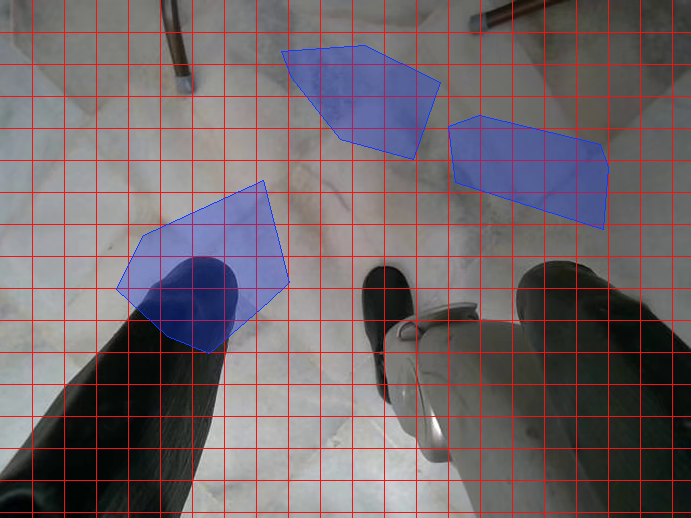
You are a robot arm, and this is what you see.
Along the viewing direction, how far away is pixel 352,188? 57.6 cm
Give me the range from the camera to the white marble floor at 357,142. 57.4 cm
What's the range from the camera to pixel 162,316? 7.0 cm
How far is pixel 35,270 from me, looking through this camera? 57.6 cm
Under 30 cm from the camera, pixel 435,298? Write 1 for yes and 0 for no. 0
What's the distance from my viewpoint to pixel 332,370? 57.7 cm
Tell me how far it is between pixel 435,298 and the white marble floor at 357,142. 23.2 cm
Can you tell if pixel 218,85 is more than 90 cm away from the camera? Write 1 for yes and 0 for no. 0
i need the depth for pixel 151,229 57.5 cm
